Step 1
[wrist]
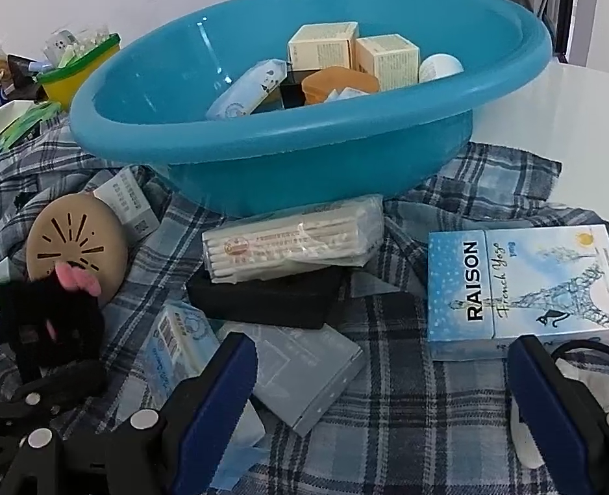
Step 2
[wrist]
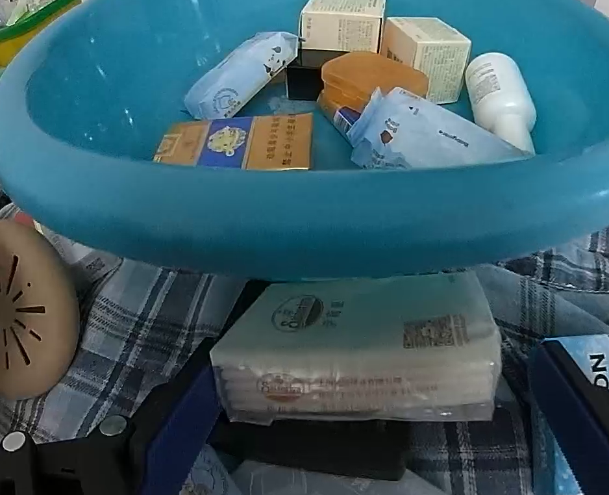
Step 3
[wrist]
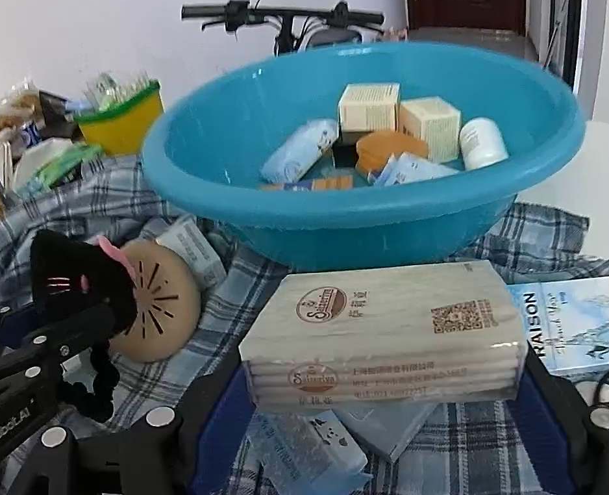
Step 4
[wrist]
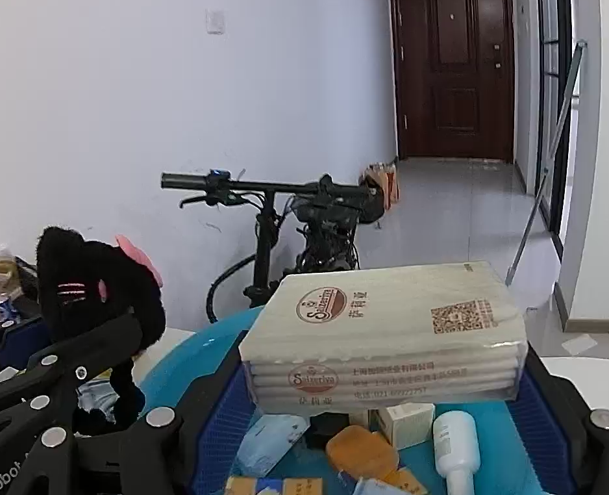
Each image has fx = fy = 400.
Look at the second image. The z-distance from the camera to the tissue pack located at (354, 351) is four inches.
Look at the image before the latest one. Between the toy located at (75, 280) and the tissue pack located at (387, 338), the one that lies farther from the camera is the toy.
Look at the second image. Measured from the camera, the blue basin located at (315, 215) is three inches away.
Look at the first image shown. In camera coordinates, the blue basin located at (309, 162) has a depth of seven inches.
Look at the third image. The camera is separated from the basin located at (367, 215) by seven inches.
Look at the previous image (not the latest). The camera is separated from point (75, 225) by fifteen inches.
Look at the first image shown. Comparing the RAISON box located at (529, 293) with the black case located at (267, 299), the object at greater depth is the black case.
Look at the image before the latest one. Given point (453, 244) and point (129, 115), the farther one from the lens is point (129, 115).
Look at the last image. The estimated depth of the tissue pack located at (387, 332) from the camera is four inches.
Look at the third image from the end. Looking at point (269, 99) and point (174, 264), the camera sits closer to point (174, 264).
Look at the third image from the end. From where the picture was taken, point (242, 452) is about five inches away.
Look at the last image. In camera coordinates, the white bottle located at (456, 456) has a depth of eleven inches.
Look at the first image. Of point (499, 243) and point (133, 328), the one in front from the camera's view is point (499, 243).
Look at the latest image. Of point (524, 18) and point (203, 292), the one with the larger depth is point (524, 18).
